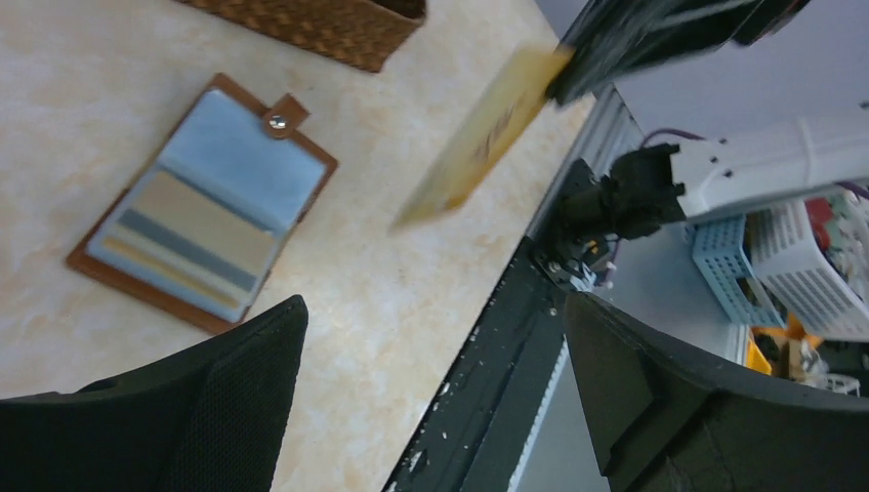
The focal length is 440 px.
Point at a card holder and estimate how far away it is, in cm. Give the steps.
Location: (182, 246)
Edge pixels: (144, 302), (303, 106)
Apparent span = √((303 - 144)² + (302 - 106)²) = 252 px
Physical span ≈ 16.9 cm
Depth = focal length · physical span / apparent span = 440 · 16.9 / 252 = 29.5 cm
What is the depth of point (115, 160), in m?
0.278
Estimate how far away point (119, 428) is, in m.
0.061
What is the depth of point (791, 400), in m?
0.062
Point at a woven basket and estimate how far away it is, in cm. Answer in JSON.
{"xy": [354, 31], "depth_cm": 36.9}
